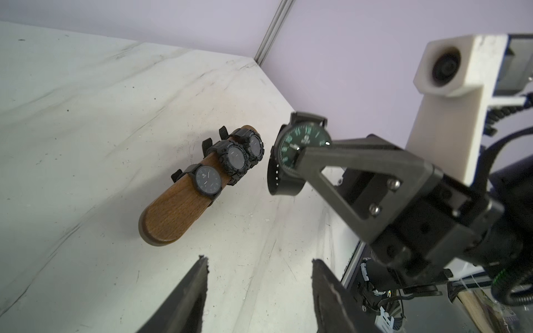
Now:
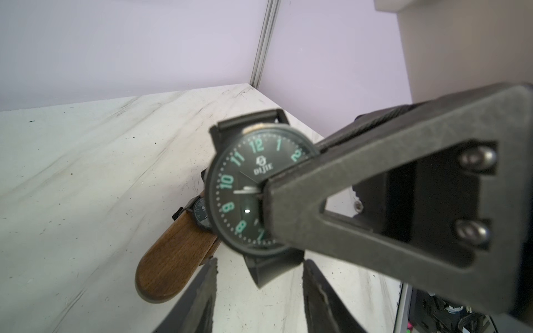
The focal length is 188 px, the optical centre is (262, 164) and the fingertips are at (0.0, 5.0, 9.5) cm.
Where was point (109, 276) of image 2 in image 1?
[105, 215]
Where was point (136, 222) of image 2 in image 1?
[131, 173]
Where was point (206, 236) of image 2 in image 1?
[203, 199]
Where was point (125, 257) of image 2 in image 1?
[120, 203]
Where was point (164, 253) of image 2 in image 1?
[167, 206]
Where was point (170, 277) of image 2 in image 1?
[170, 227]
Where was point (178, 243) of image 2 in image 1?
[179, 201]
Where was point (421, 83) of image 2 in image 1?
[417, 139]
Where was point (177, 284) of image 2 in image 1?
[176, 233]
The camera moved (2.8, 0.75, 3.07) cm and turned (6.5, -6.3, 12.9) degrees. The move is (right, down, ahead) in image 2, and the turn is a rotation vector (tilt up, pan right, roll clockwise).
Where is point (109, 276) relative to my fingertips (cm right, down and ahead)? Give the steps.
Match in image 1: (105, 215)
Lens distortion: small
Without the rotation = (105, 215) rotated by (-6.5, 6.3, -12.9) degrees = (148, 265)
Disparity in x = 148 - 109 = 39 px
Pixels from centre = 148 - 262 = -114 px
Depth = (focal length · move right - pixels from centre · move ahead) / disparity = (188 · 2.8 - (-114) · 3.07) / 39 = (526.4 - (-349.98)) / 39 = 876.38 / 39 = 22.5 cm
Right of the camera ≈ -18.4 cm
Down from the camera ≈ 12.6 cm
From the fingertips = (right, down, depth) - fingertips = (-18.4, 12.6, 22.5) - (0.0, 5.0, 9.5) = (-18.4, 7.6, 13.0) cm
Between the fingers? no
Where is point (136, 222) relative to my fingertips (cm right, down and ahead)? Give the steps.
Match in image 1: (131, 173)
Lens distortion: small
Without the rotation = (131, 173) rotated by (-6.5, 6.3, -12.9) degrees = (165, 219)
Disparity in x = 165 - 136 = 29 px
Pixels from centre = 165 - 262 = -97 px
Depth = (focal length · move right - pixels from centre · move ahead) / disparity = (188 · 2.8 - (-97) · 3.07) / 29 = (526.4 - (-297.79)) / 29 = 824.19 / 29 = 28.4 cm
Right of the camera ≈ -19.1 cm
Down from the camera ≈ 8.3 cm
From the fingertips = (right, down, depth) - fingertips = (-19.1, 8.3, 28.4) - (0.0, 5.0, 9.5) = (-19.1, 3.3, 18.9) cm
Between the fingers? no
